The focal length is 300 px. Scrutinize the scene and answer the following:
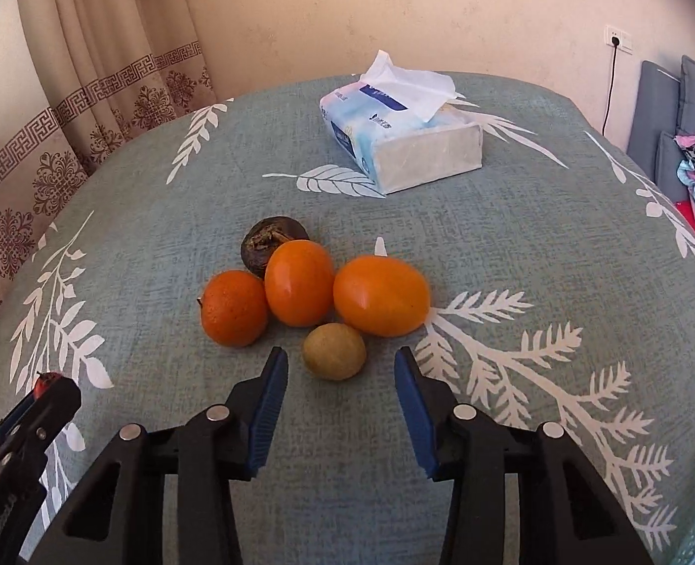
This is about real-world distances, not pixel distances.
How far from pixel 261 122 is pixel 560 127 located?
35.2cm

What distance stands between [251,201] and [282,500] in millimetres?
204

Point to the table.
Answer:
[514, 232]

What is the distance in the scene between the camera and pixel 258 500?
10.3 cm

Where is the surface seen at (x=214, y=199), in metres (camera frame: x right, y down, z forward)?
(-0.115, -0.072, 0.238)

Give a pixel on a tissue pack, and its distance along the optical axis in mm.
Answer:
(406, 123), 179 mm

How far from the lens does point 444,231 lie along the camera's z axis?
0.589ft

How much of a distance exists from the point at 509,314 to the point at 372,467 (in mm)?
100

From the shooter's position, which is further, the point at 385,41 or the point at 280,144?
the point at 385,41

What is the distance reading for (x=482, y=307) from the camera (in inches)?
5.71

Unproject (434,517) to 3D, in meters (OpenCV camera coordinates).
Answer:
(0.035, 0.093, 0.090)

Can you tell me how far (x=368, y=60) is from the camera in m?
0.772

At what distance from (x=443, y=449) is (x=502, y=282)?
11.1 centimetres

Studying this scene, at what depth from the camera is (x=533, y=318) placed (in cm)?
13.6

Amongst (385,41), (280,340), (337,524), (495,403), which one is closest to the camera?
(337,524)

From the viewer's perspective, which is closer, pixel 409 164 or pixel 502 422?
pixel 502 422

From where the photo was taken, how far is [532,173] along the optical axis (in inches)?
8.15

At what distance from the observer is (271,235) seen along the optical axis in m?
0.165

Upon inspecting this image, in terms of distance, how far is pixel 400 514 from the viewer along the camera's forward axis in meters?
0.093
